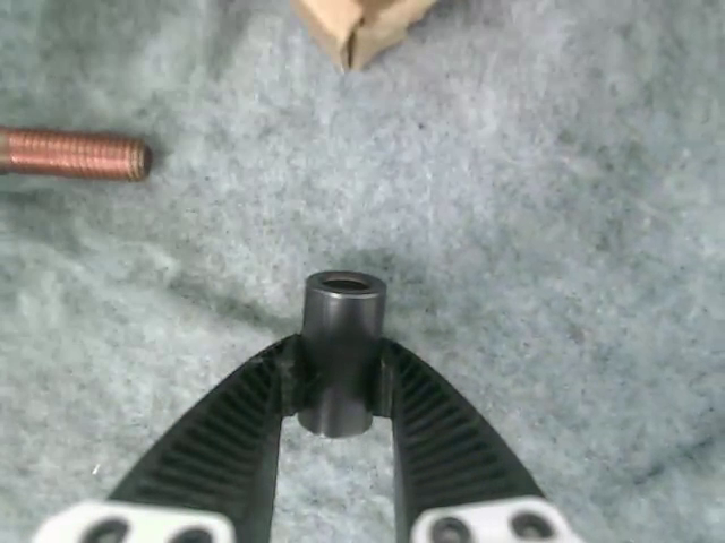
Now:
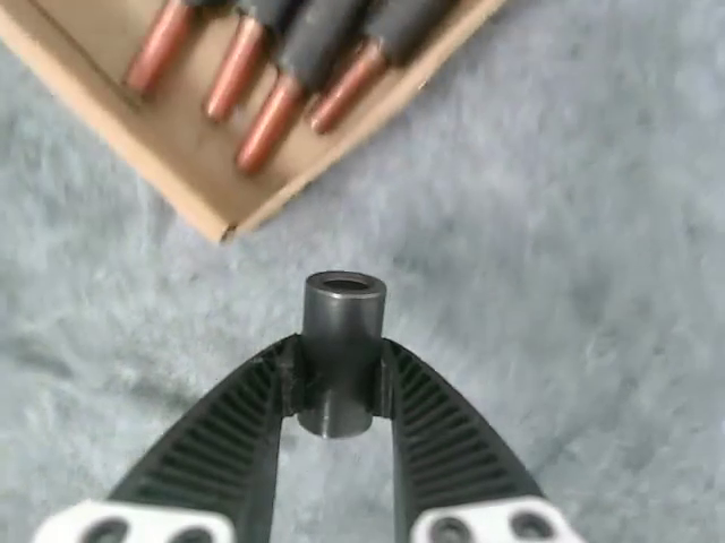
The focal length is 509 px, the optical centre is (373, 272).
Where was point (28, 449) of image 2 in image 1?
[24, 350]
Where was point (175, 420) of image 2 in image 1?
[225, 332]
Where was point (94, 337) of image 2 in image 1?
[118, 205]
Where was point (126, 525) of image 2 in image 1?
on the gripper
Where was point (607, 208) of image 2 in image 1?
out of view
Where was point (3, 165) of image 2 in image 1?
out of view
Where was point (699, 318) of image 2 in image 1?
out of view
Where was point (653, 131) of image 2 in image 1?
out of view
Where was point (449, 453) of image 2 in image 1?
on the gripper
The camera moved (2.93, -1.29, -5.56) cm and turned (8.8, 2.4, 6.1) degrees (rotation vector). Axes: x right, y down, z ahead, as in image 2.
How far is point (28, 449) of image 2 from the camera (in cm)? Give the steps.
In image 1: (24, 350)
Lens distortion: small
Without the rotation = (24, 350) rotated by (-8.8, -2.4, -6.1) degrees = (-9, 478)
Shift in x = -9 - 28 = -37 px
Pixels from centre = -9 - 373 = -382 px
Depth = (focal length * move right - pixels from centre * move ahead) / shift = (509 * 2.93 - (-382) * (-5.56)) / (-37) = (1491.37 - 2123.92) / (-37) = -632.55 / (-37) = 17.1 cm
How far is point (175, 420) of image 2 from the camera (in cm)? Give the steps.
In image 1: (225, 332)
Lens distortion: small
Without the rotation = (225, 332) rotated by (-8.8, -2.4, -6.1) degrees = (208, 432)
Shift in x = 208 - 175 = 33 px
Pixels from centre = 208 - 373 = -165 px
Depth = (focal length * move right - pixels from centre * move ahead) / shift = (509 * 2.93 - (-165) * (-5.56)) / 33 = (1491.37 - 917.4) / 33 = 573.97 / 33 = 17.4 cm
